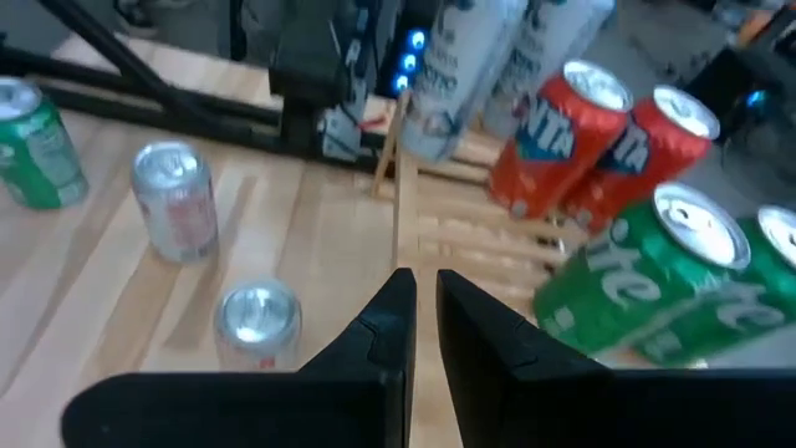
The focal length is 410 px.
Q: To grab the orange-red can at [576, 116] from the side while staying clear of the Diet Coke can at [172, 184], approach from its left or right side, camera's view? Return JSON.
A: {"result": "right"}
Q: Pick the item nearer the photo's right edge: the tall white can at [476, 24] or the Diet Coke can at [172, 184]? Return JSON.
A: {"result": "the tall white can"}
Q: Reading the photo row by row from the bottom, which of the orange-red can at [576, 116] or the tall white can at [476, 24] would you reach first? Return JSON.
A: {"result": "the orange-red can"}
Q: With columns numbered from the left edge, is the column shift that would bring the orange-red can at [576, 116] to the centre positive or negative? Return JSON.
A: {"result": "negative"}
